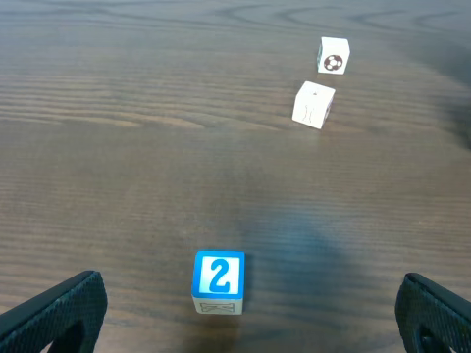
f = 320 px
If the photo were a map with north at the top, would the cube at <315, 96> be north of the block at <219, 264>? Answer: yes
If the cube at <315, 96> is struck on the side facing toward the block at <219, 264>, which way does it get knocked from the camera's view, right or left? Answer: right
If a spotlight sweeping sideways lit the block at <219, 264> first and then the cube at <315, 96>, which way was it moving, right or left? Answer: right
